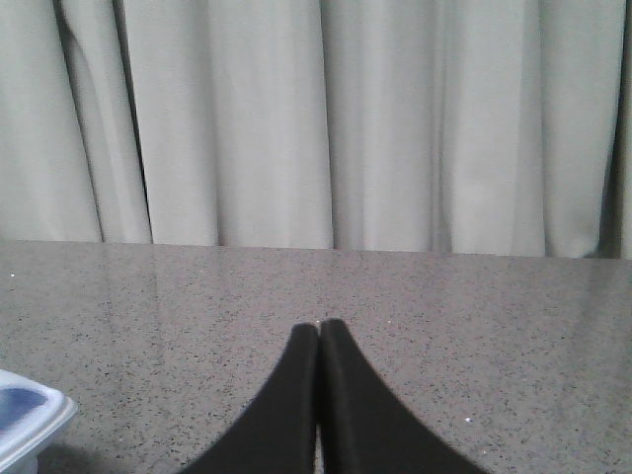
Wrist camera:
Between point x=468, y=404 and point x=333, y=67, how much farther out is the latter?
(a) 0.52 m
(b) 0.26 m
(c) 1.05 m
(d) 0.13 m
b
Camera distance of point x=163, y=88?
(a) 0.64 m
(b) 1.07 m
a
What depth would a depth sensor at the camera report for point x=122, y=94?
(a) 0.40 m
(b) 0.65 m
b
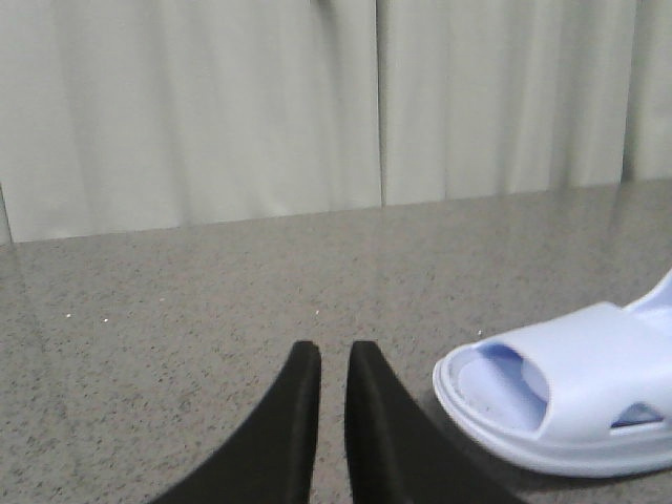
Between point x=347, y=331 and point x=646, y=252, how much farther out is the latter?
(a) 0.14 m
(b) 0.04 m
(c) 0.07 m
(d) 0.02 m
a
Camera distance of point x=191, y=329?
(a) 0.20 m
(b) 0.40 m
b
What depth would a depth sensor at the camera report for point x=436, y=118?
(a) 0.66 m
(b) 0.28 m
(c) 0.43 m
(d) 1.02 m
a
